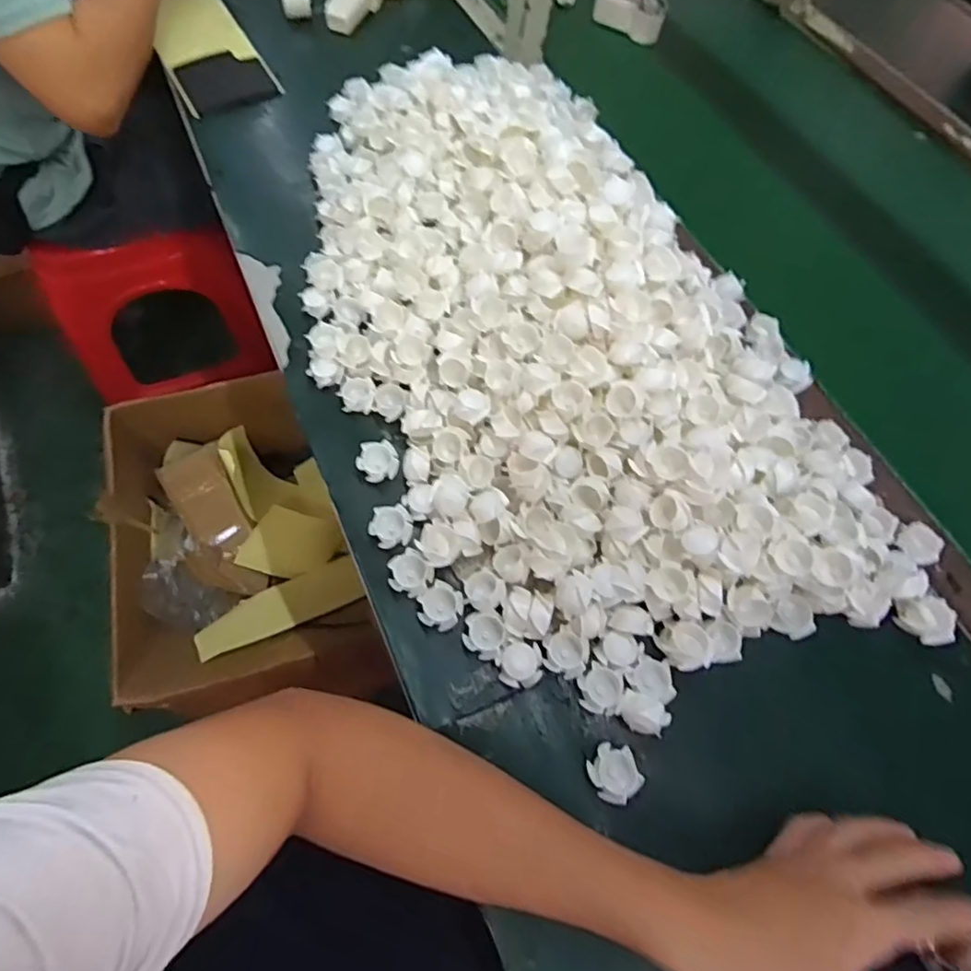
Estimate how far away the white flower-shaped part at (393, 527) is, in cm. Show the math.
Edge pixels: (390, 506), (390, 550)
Real size ≈ 3.4 cm
Size in the image = 550 - 506 = 44 px
Focal length ≈ 610 px
Depth = focal length * real size / size in the image = 610 * 3.4 / 44 = 47.1 cm
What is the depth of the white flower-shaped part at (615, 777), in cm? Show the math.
Edge pixels: (598, 745), (627, 804)
Real size ≈ 4.3 cm
Size in the image = sqrt((627 - 598)^2 + (804 - 745)^2) = 66 px
Depth = focal length * real size / size in the image = 610 * 4.3 / 66 = 39.7 cm
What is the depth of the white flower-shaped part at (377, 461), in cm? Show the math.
Edge pixels: (354, 462), (400, 462)
Real size ≈ 3.7 cm
Size in the image = 400 - 354 = 46 px
Depth = focal length * real size / size in the image = 610 * 3.7 / 46 = 49.1 cm
